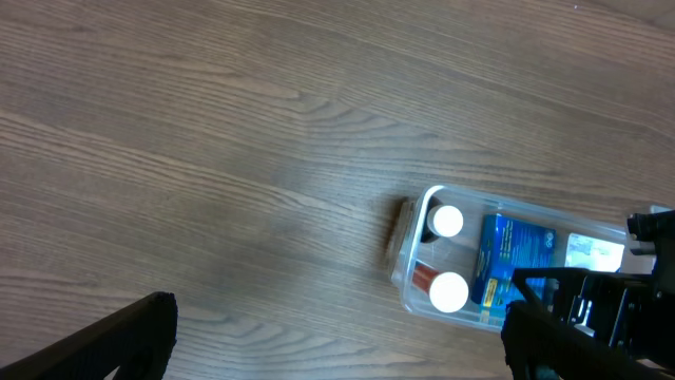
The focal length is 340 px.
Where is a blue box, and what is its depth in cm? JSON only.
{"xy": [517, 242], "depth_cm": 41.4}
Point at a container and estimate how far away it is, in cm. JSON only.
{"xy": [448, 253], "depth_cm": 43.9}
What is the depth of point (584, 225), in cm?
46.6
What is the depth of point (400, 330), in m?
0.426
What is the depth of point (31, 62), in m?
0.387
